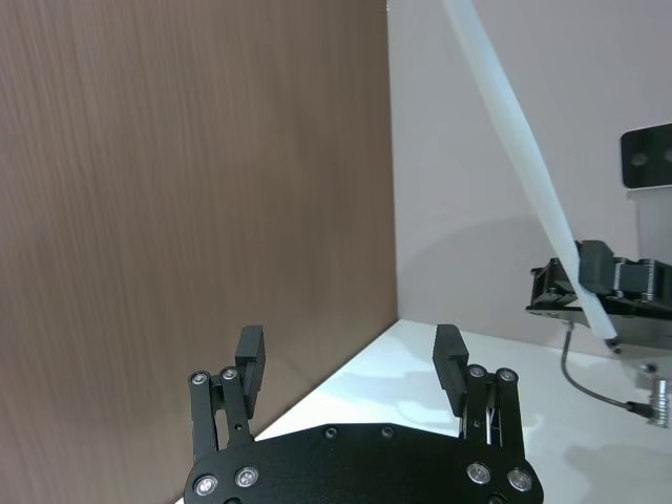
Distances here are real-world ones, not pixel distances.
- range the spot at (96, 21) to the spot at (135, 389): 0.339 m.
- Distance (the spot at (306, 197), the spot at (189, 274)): 0.222 m.
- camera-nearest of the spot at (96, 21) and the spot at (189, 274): The spot at (96, 21).
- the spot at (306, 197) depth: 0.609 m.
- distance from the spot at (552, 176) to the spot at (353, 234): 0.340 m.
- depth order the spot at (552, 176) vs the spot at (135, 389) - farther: The spot at (552, 176).
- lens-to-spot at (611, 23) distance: 0.571 m.
